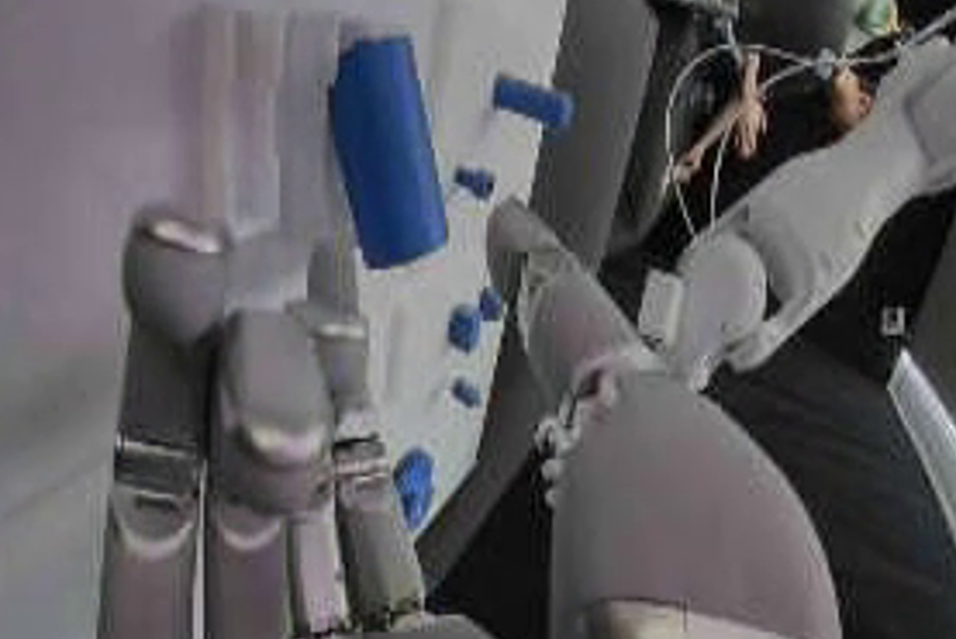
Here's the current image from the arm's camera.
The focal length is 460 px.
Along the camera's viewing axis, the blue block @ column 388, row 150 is 13.9 cm out.
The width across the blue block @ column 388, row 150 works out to 2.9 cm.
